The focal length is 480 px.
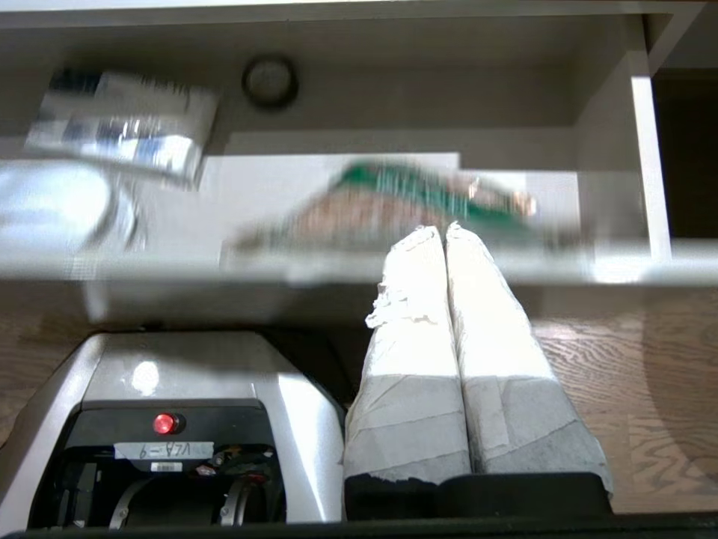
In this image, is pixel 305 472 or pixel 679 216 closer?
pixel 305 472

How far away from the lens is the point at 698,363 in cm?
80.8

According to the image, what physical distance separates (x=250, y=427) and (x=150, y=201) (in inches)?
11.75

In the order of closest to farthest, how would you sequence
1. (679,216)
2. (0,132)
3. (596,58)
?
(596,58)
(0,132)
(679,216)

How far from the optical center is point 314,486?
0.596 meters

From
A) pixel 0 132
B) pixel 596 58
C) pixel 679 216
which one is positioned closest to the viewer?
pixel 596 58

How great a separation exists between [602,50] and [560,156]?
0.117 metres

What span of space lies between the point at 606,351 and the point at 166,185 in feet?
2.451

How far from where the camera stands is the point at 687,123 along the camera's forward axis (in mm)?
912

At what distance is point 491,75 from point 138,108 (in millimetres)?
385

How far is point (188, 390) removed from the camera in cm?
64.3

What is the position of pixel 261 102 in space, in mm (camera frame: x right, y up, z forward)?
(-109, 189, 559)

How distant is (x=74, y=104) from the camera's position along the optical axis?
53.4cm

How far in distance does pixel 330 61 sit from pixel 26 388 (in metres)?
0.834

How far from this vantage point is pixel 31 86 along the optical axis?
59.7 cm

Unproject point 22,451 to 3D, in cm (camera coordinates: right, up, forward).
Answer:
(-42.1, -22.9, 64.3)

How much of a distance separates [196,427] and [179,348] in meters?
0.104

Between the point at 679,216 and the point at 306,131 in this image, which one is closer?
the point at 306,131

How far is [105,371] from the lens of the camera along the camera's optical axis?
0.665 metres

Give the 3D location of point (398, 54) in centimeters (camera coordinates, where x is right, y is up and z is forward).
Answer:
(4.3, 23.0, 51.6)

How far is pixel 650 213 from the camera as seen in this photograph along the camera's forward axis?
1.128 feet

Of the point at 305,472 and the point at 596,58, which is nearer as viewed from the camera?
the point at 596,58

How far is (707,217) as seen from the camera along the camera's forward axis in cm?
86.2
